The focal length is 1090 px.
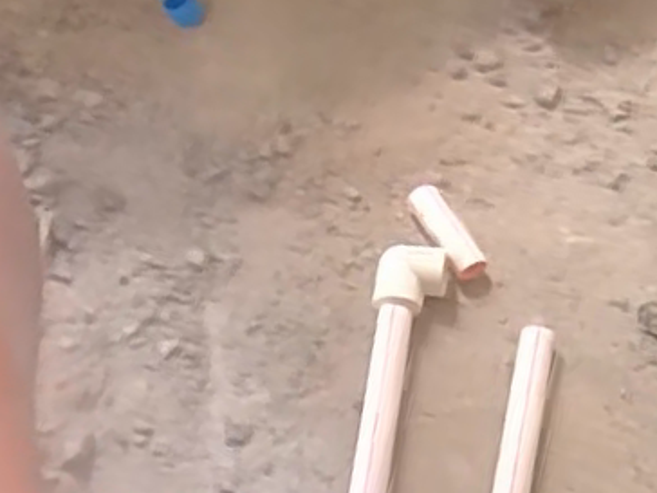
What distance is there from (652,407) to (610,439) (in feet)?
0.11

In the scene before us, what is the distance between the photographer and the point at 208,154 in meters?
0.75

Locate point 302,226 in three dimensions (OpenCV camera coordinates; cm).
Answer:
(-1.7, -1.3, 70.7)

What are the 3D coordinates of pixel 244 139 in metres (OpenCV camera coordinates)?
(-0.057, -0.073, 0.748)

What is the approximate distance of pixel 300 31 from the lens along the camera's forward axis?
0.79 meters

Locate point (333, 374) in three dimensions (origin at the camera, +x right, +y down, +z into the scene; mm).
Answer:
(3, 76, 646)

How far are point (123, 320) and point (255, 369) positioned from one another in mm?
92

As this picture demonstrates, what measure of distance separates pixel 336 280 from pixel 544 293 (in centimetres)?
12.9

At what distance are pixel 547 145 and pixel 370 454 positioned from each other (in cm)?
24.5

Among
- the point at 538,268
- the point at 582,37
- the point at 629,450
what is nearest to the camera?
the point at 629,450

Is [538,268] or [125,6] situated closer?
[538,268]

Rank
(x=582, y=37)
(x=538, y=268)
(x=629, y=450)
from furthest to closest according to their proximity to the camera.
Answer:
(x=582, y=37) → (x=538, y=268) → (x=629, y=450)

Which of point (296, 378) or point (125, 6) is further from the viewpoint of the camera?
point (125, 6)

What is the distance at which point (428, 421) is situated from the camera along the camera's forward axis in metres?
0.63

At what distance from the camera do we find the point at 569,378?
2.087 ft

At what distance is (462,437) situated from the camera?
2.056 feet

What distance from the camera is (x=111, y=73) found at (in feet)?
2.62

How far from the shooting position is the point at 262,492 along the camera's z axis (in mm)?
618

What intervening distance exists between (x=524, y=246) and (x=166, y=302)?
0.744ft

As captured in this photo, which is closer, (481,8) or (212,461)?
(212,461)

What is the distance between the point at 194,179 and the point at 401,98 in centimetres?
15.3

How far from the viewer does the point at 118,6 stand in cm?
82.1

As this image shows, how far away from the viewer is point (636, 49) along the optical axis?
2.431ft
